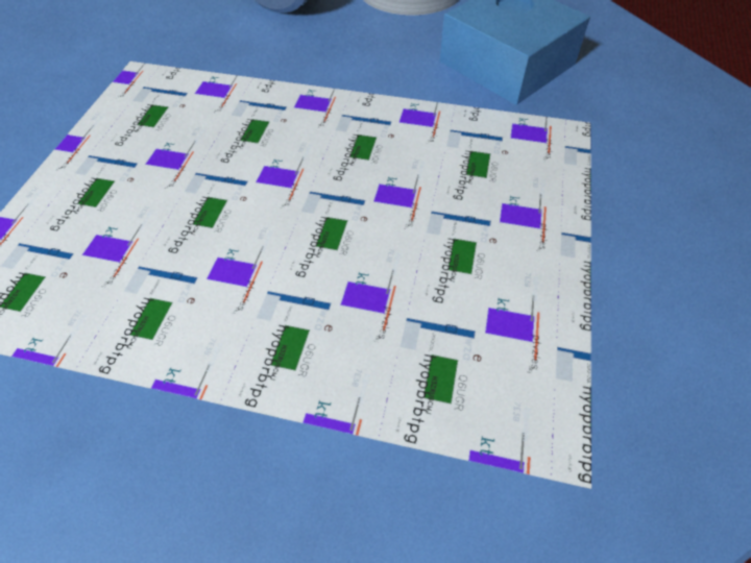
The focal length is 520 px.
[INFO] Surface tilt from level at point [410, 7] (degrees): 90 deg
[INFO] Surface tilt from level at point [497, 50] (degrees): 90 deg
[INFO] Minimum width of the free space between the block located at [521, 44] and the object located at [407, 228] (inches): 0.3 inches
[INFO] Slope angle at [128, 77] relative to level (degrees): 0 deg
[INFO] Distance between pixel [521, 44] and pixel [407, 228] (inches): 5.2 inches
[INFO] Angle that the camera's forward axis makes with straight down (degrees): 35 deg
